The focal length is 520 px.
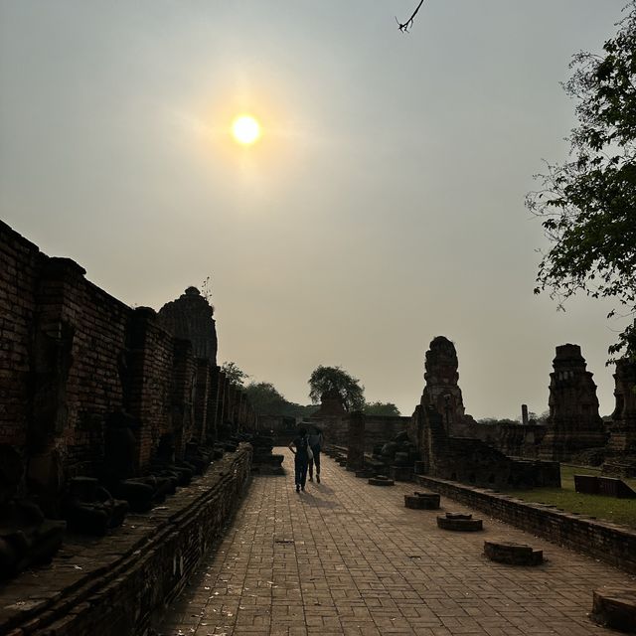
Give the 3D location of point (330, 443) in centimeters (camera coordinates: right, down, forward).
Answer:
(90, 907, 3734)

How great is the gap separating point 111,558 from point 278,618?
169cm

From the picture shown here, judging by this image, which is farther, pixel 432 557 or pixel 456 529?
pixel 456 529

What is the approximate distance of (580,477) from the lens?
12930 millimetres

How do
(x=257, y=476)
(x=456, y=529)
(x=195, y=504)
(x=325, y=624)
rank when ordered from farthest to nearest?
(x=257, y=476)
(x=456, y=529)
(x=195, y=504)
(x=325, y=624)

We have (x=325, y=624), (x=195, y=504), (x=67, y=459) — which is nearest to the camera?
(x=325, y=624)

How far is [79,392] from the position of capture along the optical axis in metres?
5.83

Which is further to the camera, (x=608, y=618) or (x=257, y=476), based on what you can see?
(x=257, y=476)

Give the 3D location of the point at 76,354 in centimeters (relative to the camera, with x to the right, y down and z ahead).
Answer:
(-261, 39, 559)

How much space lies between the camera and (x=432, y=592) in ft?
17.8

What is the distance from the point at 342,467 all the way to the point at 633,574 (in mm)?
15965

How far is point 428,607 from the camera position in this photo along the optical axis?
4961 millimetres

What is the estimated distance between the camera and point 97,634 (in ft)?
9.91

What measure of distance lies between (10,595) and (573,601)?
510cm

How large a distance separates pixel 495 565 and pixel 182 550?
3952mm

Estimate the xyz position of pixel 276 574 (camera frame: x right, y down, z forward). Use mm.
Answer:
(-474, 2953, 5953)

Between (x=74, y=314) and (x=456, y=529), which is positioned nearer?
(x=74, y=314)

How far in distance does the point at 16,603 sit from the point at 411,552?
5.67 metres

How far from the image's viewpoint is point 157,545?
445cm

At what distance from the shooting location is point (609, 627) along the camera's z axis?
4523 millimetres

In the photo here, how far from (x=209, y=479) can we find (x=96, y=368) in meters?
3.32

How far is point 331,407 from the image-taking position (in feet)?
146

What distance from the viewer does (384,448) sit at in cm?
2059
